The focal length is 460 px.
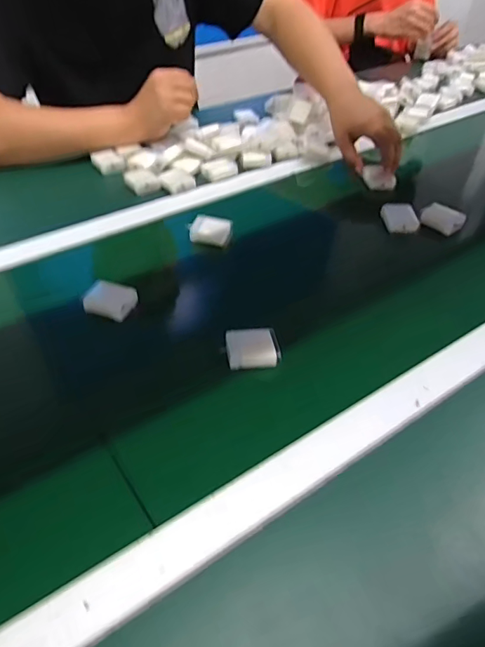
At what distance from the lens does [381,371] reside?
0.77 meters

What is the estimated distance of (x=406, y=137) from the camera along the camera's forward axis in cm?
91.6

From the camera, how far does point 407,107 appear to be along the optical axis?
96.8cm

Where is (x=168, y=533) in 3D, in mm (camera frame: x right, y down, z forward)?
(-57, 160, 340)

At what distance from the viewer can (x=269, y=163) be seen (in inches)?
31.05

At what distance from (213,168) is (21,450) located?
1.711 ft

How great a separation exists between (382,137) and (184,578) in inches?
26.53

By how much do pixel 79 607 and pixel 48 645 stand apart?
0.091ft

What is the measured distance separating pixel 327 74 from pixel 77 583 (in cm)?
80.0

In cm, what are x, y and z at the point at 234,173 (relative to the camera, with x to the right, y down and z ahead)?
(-1.4, -23.9, 76.9)

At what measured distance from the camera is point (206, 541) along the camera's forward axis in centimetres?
33.7

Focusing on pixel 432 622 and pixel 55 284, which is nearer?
pixel 432 622

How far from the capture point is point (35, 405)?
465 millimetres

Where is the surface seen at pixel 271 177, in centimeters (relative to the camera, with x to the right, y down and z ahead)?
(4.6, -23.1, 77.0)

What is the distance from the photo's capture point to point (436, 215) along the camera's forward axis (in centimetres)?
67.2

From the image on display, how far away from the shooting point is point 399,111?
98.3 centimetres

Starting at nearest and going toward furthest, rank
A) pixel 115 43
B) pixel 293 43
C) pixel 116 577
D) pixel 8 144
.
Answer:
pixel 116 577
pixel 8 144
pixel 293 43
pixel 115 43

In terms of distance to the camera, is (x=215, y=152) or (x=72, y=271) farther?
(x=72, y=271)

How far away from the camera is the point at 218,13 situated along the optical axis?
96.4 cm

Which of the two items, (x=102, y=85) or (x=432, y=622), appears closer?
(x=432, y=622)

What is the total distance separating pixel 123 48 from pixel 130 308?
714 mm

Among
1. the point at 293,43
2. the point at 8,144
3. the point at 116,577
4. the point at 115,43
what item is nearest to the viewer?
the point at 116,577

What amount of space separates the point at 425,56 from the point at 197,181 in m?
0.88
